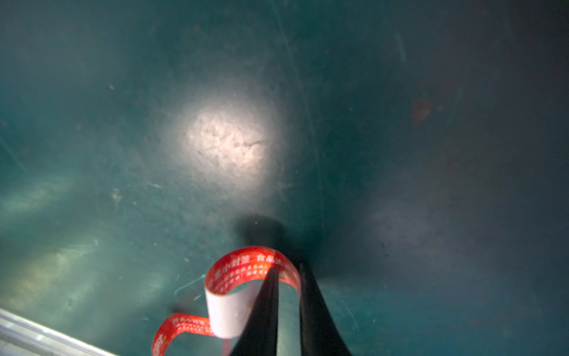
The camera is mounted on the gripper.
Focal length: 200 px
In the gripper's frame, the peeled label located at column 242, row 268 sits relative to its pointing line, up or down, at 1.5 centimetres up.
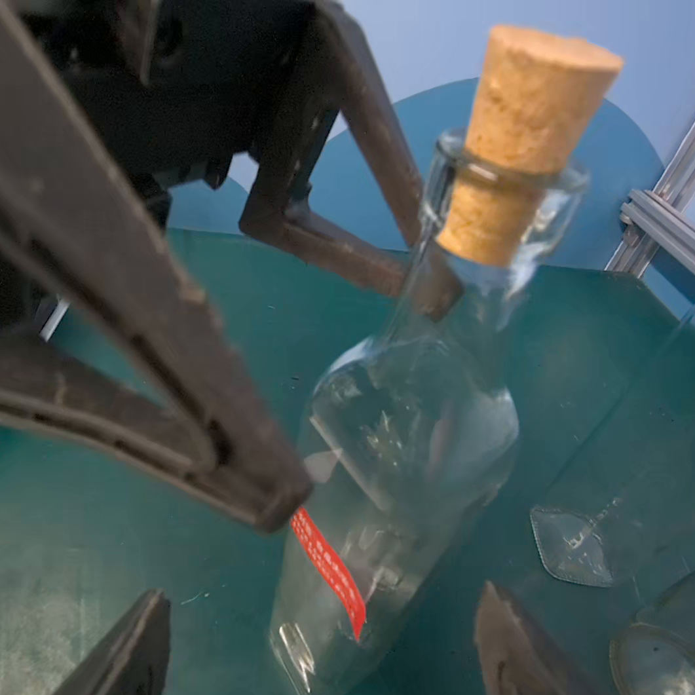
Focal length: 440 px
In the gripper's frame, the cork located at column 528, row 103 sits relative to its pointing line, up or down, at 9.2 centimetres up.
